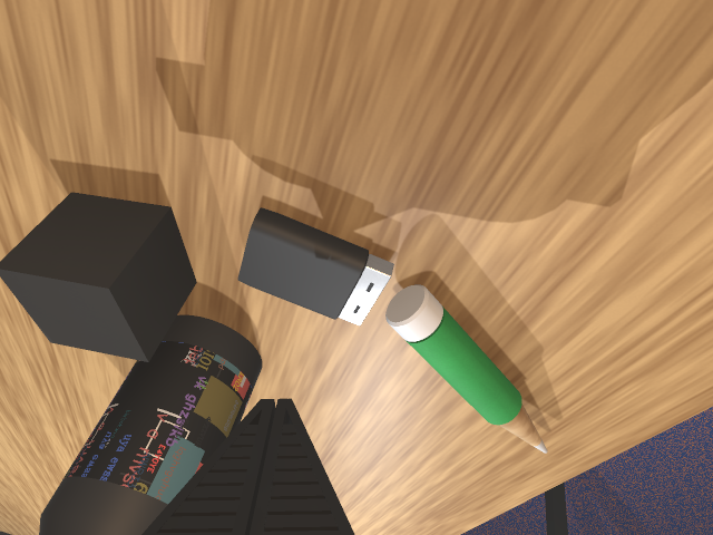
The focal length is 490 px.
Input: am i right that the marker at (x=460, y=361) is further from camera than the cube at (x=103, y=274)
[a] No
[b] Yes
Output: [b]
Input: In this image, is the bottle at (x=156, y=431) over 0.35 meters away from the camera?
[a] No
[b] Yes
Output: [a]
Input: Distance of the plug at (x=312, y=268) from the lens?
[a] 0.164 meters
[b] 0.082 meters
Output: [a]
